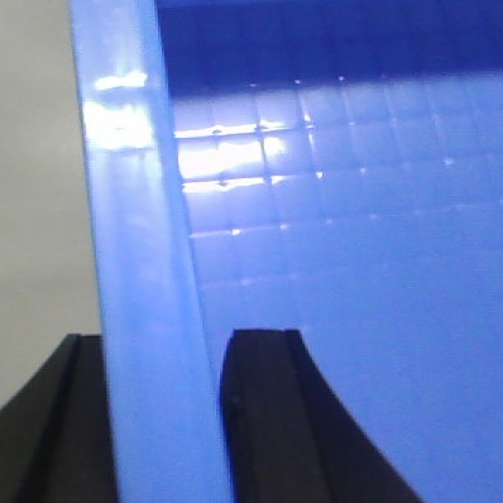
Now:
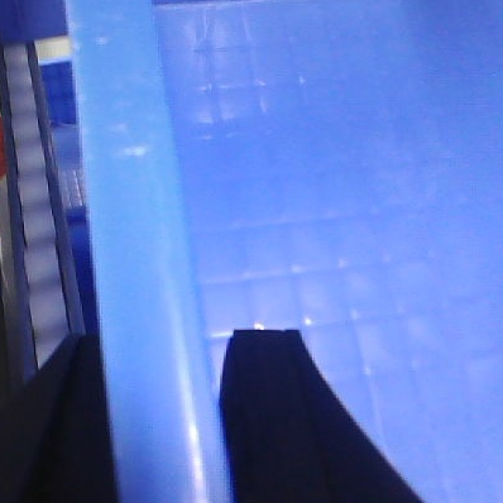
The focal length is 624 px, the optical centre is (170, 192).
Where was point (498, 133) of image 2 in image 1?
[494, 135]
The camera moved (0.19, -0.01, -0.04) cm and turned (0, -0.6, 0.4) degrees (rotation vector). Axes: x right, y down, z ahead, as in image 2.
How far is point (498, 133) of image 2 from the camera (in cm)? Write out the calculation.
Same point in image 1: (494, 135)
Lens distortion: small
Corrected for the turn = (494, 135) rotated by (0, 0.6, -0.4) degrees = (502, 132)
Parallax in x = 502 - 498 = 4 px, too small to triangulate
Estimated depth: about 30.0 cm
